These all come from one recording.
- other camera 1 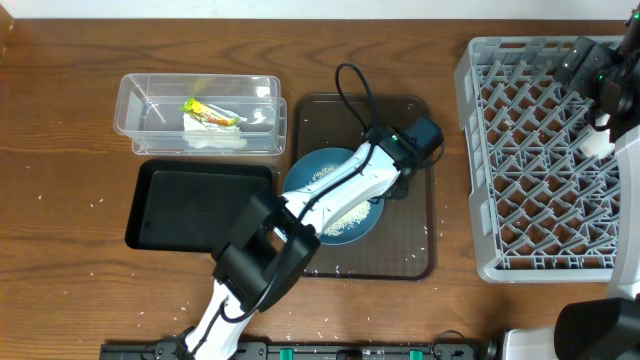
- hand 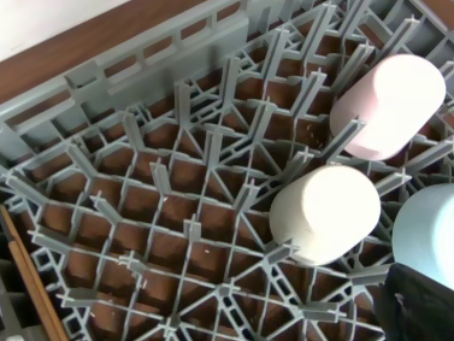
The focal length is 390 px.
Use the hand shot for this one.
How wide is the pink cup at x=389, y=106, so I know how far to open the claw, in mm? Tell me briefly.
The pink cup at x=389, y=106: about 65 millimetres.
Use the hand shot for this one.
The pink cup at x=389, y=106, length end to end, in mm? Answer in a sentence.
It comes to about 102 millimetres.
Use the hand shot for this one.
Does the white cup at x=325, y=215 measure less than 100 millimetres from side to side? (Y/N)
Y
